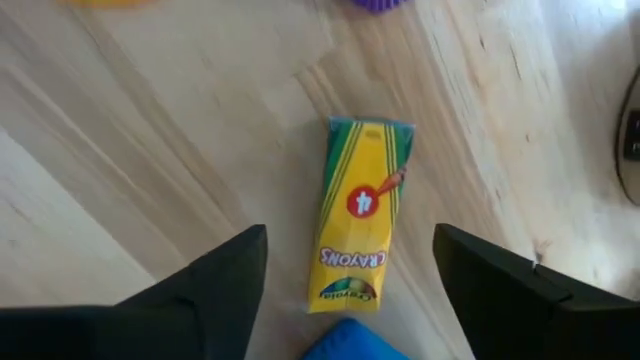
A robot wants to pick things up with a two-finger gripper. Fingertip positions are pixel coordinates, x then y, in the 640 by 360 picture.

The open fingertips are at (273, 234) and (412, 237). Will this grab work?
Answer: Yes

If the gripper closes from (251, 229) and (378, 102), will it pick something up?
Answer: No

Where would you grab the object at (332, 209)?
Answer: [[290, 215], [404, 219]]

